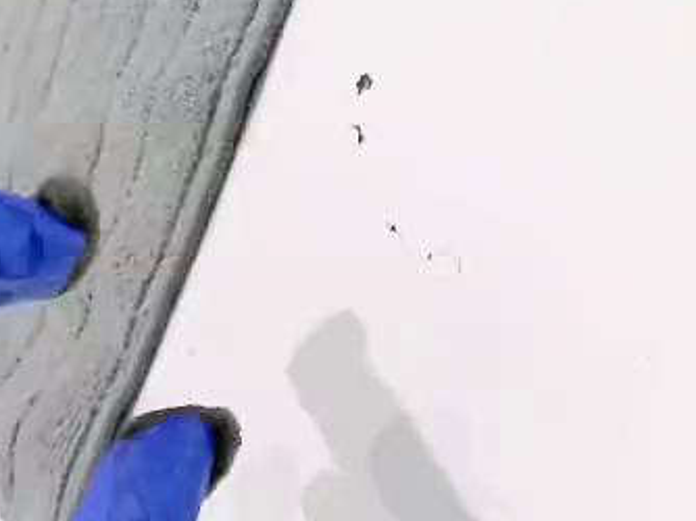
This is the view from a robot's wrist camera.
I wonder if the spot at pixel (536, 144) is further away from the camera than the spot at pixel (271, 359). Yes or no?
No
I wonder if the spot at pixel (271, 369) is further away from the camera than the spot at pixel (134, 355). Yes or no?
No
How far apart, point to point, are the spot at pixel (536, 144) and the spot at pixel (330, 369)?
About 4.7 cm
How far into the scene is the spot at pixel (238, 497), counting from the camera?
About 15.9 cm
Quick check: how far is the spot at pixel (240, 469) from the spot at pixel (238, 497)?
About 0.5 cm
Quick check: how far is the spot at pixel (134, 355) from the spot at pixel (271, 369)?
About 4.8 cm
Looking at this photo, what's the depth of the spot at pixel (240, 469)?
About 16.0 cm
